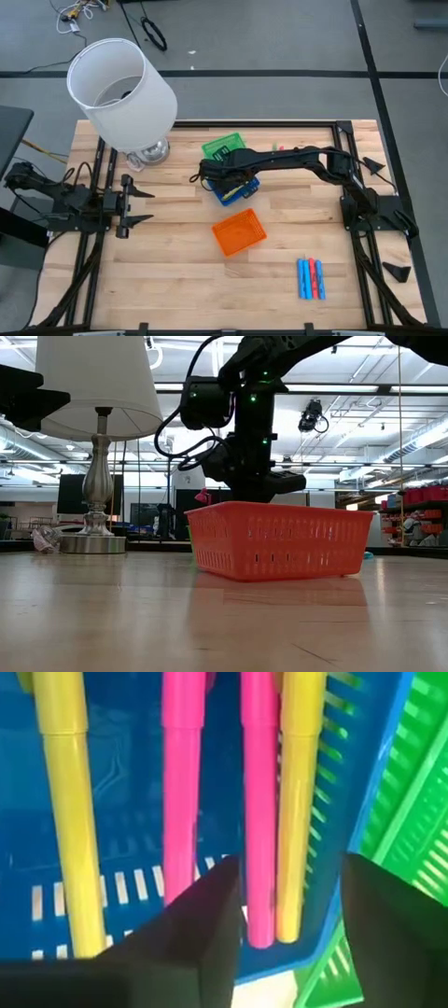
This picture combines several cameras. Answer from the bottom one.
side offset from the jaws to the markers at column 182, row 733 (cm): left 3.0
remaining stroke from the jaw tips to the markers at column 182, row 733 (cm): 1.6
